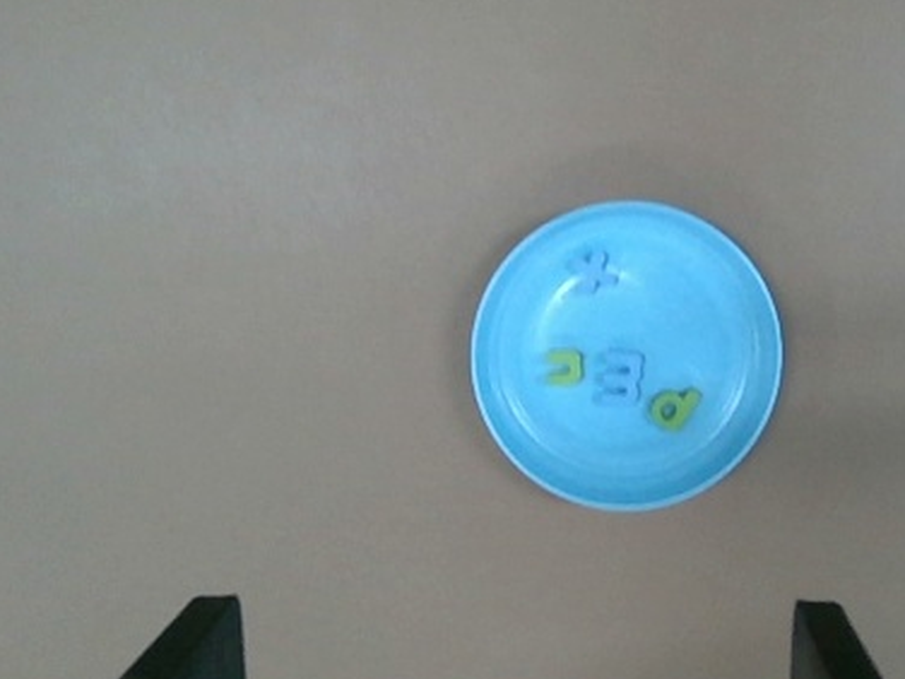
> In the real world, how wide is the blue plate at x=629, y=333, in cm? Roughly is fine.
The blue plate at x=629, y=333: about 20 centimetres.
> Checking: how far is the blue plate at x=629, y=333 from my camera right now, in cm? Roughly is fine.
62 centimetres from the camera.
